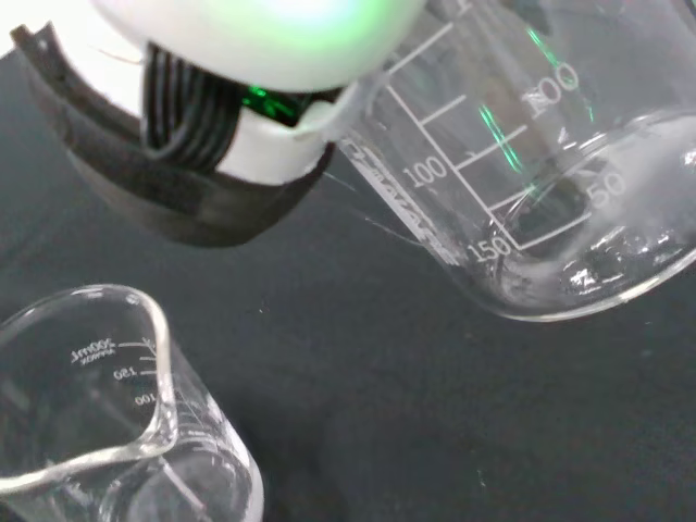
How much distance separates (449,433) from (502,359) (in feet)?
0.135

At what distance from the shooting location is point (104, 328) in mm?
342

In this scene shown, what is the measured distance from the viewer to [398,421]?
10.63 inches

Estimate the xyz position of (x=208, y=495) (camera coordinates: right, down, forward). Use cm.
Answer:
(-5.6, 9.2, 26.3)

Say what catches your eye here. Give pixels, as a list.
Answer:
- held beaker (522, 185)

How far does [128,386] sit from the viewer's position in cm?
31.1

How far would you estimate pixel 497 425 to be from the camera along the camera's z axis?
260 mm

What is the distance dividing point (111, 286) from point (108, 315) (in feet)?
0.071

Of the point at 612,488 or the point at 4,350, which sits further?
the point at 4,350

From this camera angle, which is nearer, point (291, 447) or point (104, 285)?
point (291, 447)

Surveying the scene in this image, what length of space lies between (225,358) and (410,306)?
0.297ft

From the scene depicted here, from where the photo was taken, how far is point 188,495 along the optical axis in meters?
0.265

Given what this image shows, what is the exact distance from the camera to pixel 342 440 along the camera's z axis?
269mm

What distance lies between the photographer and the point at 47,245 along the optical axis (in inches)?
15.98

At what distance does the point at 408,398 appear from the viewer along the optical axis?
277 millimetres

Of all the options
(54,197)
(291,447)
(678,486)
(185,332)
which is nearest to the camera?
(678,486)

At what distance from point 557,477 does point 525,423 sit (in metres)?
0.024

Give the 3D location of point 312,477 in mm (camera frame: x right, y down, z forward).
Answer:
(-15, 85, 261)
